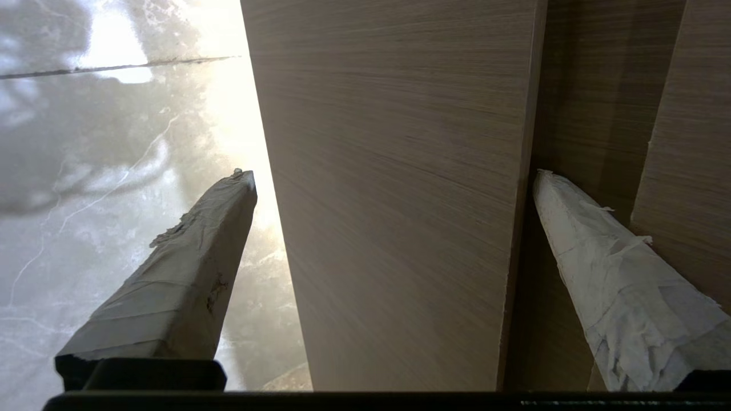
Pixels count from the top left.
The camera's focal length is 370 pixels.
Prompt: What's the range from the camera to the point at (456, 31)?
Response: Approximately 0.122 m.

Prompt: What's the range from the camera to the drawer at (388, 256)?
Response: Approximately 0.204 m.

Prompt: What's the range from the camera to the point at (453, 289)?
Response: Approximately 0.164 m.

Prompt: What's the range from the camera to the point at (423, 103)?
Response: Approximately 0.146 m.

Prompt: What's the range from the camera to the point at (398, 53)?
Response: Approximately 0.149 m.

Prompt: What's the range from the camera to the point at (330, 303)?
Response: Approximately 0.312 m.

